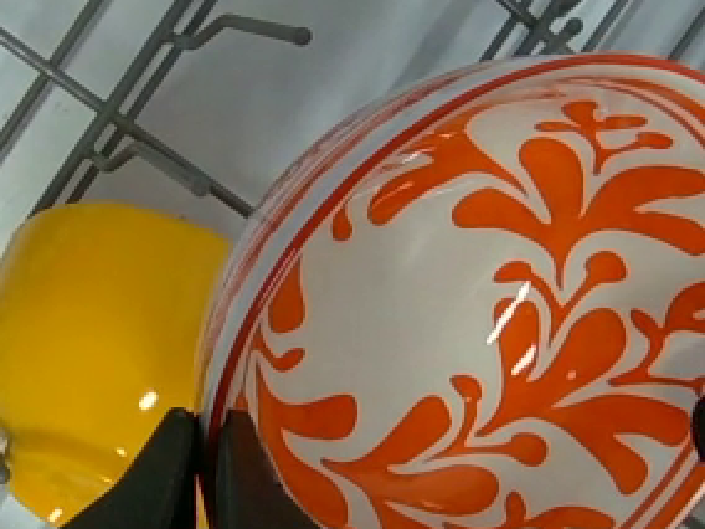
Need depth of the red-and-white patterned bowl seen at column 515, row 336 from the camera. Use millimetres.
208 millimetres
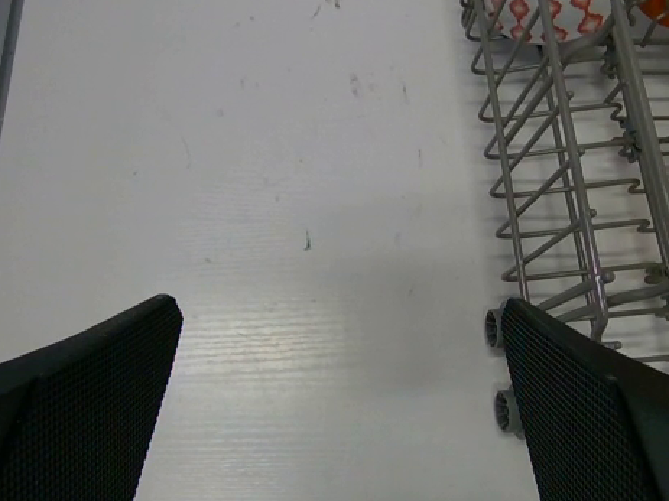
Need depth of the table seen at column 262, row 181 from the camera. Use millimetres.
415 millimetres
